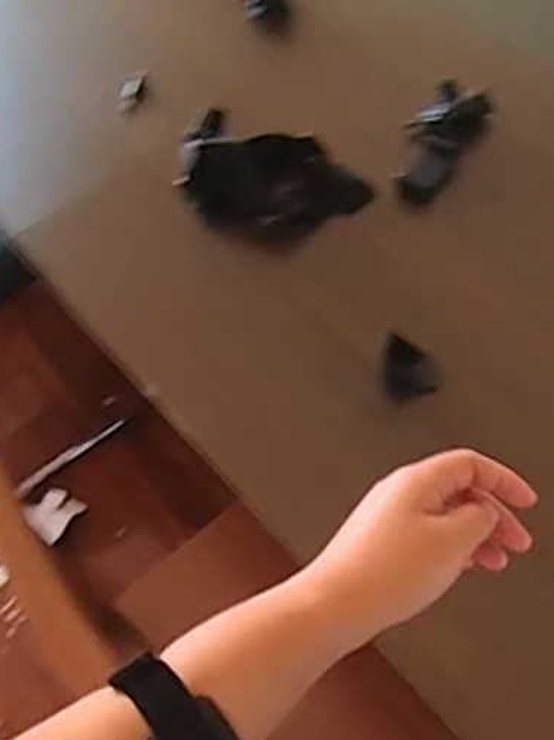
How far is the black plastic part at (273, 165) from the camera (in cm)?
85.3
